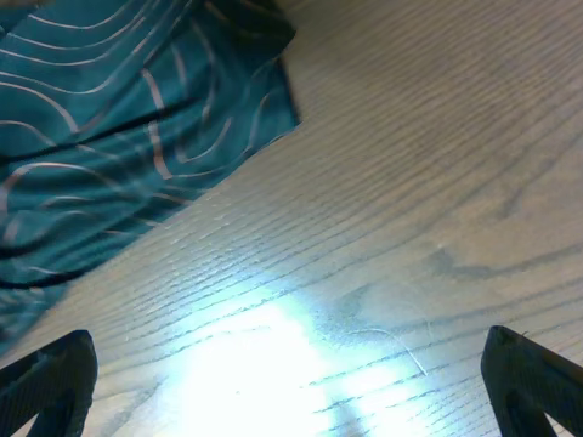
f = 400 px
- Give me the range from the camera to point (126, 77). Use centimetres.
= 24.7
- Does the gap between the lens and point (126, 230) exceed 20 centimetres?
= Yes.
- the depth at point (317, 46) in centimetres?
= 24.8
- Point (389, 58): more than 10 centimetres from the lens or not?
= Yes.
- Tell me how far into the scene point (501, 199) sits, measured from the camera. Use centimetres.
= 26.3
- Need depth of point (170, 325) from the camera. Use centimetres.
= 27.2
